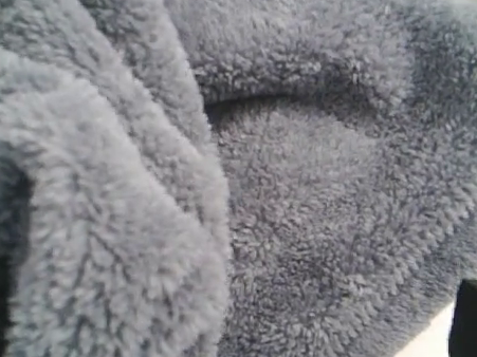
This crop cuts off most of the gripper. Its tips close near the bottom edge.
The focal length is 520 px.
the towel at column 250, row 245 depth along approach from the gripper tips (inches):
1.7
